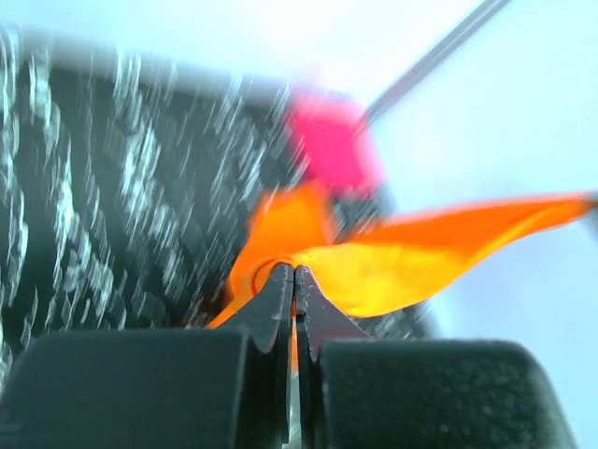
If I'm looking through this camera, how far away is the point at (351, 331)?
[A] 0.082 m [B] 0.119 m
A

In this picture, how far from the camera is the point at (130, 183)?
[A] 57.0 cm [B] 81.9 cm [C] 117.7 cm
A

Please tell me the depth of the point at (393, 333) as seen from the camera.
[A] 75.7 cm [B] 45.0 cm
A

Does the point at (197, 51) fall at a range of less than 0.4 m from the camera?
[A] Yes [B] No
B

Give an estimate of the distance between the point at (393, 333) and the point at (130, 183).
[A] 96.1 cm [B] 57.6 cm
B

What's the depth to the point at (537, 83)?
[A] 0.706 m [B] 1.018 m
A

